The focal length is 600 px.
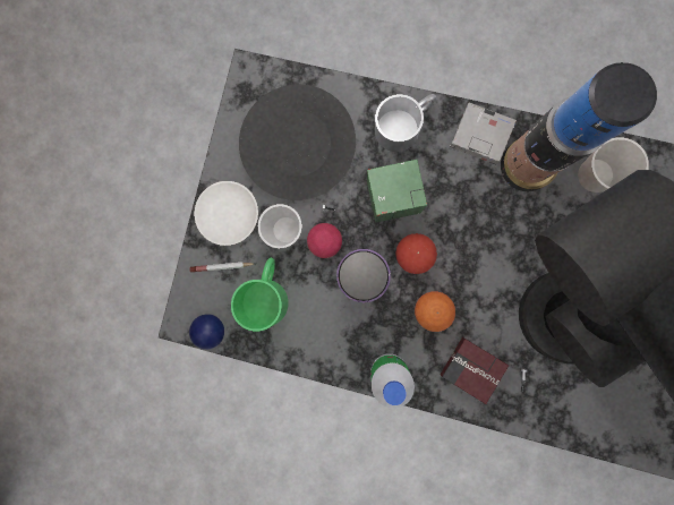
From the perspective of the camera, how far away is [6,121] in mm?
1837

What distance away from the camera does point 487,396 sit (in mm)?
939

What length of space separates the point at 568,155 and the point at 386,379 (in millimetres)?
373

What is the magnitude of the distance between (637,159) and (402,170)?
34.9 centimetres

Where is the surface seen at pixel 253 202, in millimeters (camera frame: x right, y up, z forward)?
(-139, 84, 979)

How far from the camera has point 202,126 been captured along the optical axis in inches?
71.06

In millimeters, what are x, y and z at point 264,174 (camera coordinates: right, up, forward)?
(-122, 130, 987)

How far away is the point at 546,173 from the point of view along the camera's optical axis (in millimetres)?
852

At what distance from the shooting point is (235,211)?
99.5 cm

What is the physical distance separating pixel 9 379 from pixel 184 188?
2.602ft

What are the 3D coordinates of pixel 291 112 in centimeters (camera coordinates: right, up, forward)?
(-7.7, 23.7, 99.7)

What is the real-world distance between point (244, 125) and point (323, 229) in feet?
0.747

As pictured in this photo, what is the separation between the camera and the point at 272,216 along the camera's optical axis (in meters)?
0.957

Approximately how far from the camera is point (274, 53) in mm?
1803

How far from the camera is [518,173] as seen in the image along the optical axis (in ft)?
3.004

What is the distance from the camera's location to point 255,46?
1.807 metres
